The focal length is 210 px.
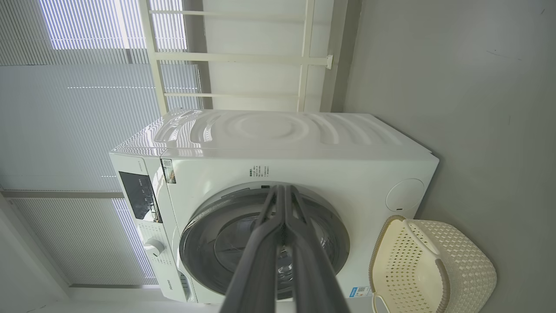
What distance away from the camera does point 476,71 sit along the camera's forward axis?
17.51 inches

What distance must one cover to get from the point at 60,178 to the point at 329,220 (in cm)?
200.3

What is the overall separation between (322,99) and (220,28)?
691mm

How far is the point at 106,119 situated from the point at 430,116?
1.704 m

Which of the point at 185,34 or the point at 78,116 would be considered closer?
the point at 185,34

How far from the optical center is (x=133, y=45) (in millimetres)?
1176

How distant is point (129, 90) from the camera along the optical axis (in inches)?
50.02

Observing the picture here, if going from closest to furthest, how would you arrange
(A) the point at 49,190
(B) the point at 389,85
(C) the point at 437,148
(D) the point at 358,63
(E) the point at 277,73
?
1. (C) the point at 437,148
2. (B) the point at 389,85
3. (D) the point at 358,63
4. (E) the point at 277,73
5. (A) the point at 49,190

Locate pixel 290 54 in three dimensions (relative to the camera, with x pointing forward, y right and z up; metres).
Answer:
(1.196, 0.077, 0.563)

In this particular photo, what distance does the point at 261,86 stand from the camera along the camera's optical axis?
4.119ft

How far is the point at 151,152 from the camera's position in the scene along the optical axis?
1.571ft

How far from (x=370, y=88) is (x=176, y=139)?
2.642 ft

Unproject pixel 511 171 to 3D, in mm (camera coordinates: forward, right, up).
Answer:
(376, 437, -32)

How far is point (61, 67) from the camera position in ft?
3.973

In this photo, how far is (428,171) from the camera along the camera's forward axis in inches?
20.36

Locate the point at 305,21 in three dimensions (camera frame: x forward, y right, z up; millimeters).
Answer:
(1099, 148, 698)

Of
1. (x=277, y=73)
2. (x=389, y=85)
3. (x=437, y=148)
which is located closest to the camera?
(x=437, y=148)

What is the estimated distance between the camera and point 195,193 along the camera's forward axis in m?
0.522

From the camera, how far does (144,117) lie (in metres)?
1.350

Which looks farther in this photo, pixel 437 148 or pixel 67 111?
pixel 67 111

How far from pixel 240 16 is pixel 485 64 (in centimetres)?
104.7

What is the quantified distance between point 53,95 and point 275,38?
141.1 cm

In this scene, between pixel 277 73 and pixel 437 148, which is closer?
pixel 437 148
